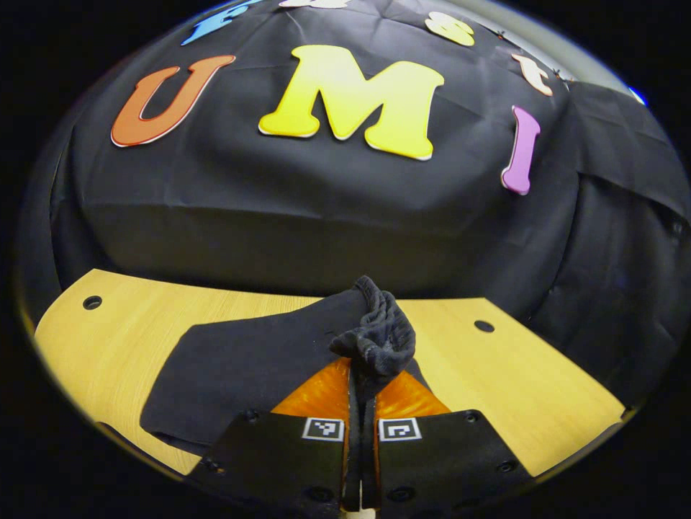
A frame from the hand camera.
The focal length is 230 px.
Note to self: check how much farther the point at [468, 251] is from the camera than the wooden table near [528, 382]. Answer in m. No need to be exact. 0.26 m
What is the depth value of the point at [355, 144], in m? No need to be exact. 0.37 m
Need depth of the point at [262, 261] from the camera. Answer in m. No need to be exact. 0.43 m
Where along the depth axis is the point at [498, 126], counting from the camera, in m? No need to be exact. 0.40 m
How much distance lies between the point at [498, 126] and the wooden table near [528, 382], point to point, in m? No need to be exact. 0.67 m
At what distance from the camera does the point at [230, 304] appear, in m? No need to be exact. 0.39 m
